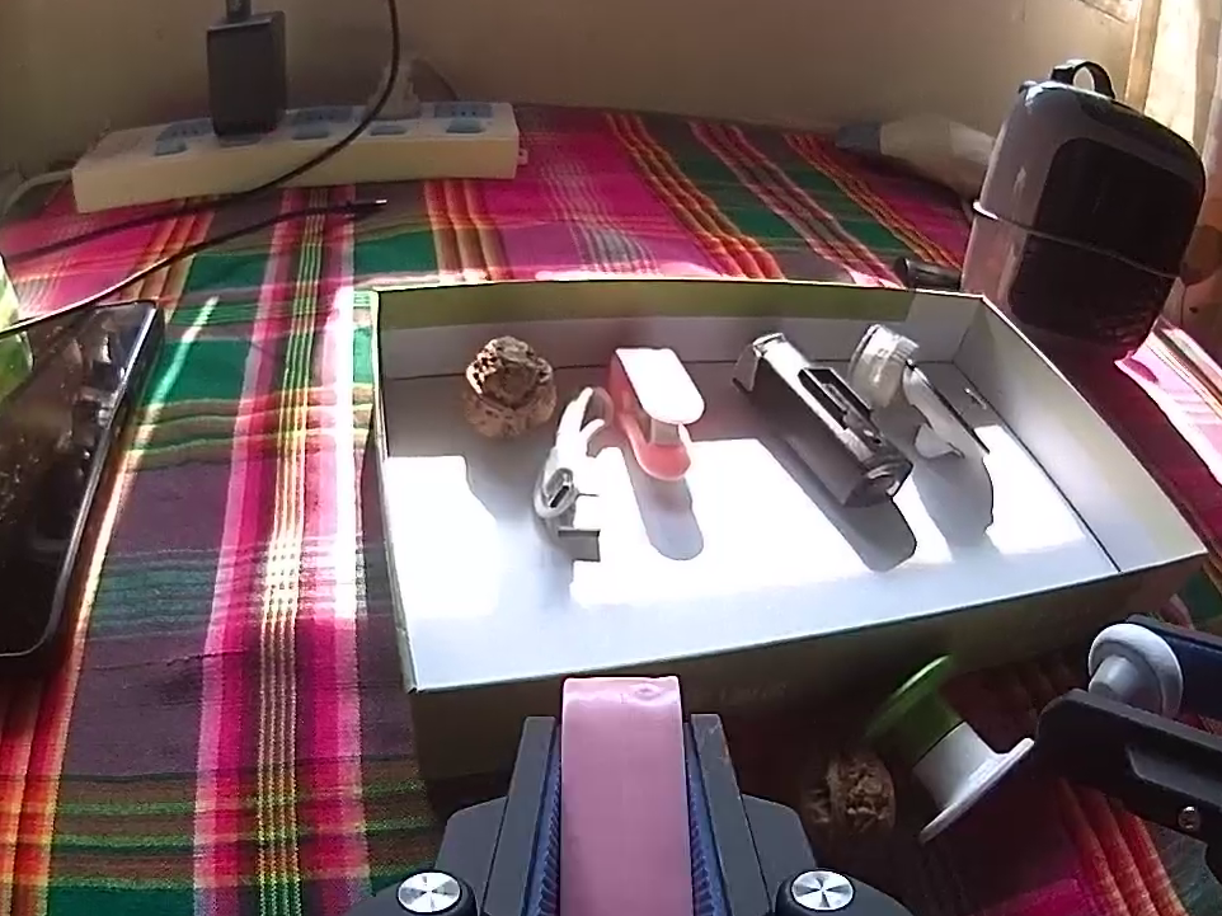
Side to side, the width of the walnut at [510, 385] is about 2.6 centimetres.
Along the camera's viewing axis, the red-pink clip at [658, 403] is 22.2 centimetres out.
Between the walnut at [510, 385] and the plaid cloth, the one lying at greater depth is the walnut.
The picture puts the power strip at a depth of 36.7 centimetres.
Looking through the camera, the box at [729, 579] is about 21.2 centimetres away.
